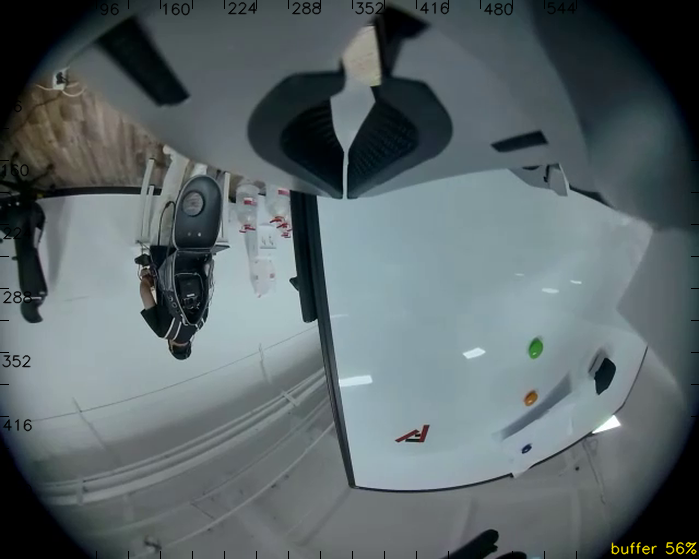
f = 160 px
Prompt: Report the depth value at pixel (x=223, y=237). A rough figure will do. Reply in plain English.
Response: 135 cm from the camera.

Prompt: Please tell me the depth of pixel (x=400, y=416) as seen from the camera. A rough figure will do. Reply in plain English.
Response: Close to 24 cm.

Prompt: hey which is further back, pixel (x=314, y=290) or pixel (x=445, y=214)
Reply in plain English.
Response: pixel (x=314, y=290)

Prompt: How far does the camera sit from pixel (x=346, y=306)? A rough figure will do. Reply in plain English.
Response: Somewhere near 24 cm.

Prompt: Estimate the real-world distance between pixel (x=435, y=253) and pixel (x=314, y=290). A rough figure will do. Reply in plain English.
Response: I get 18 cm.

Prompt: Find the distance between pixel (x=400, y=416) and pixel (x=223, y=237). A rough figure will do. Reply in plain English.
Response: Somewhere around 183 cm.

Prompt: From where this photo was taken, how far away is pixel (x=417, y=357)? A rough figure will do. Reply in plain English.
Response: Depth: 22 cm.

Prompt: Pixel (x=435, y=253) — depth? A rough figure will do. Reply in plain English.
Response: It's 20 cm away.

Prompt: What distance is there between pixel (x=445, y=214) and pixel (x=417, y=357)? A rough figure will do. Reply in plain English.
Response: It comes to 21 cm.

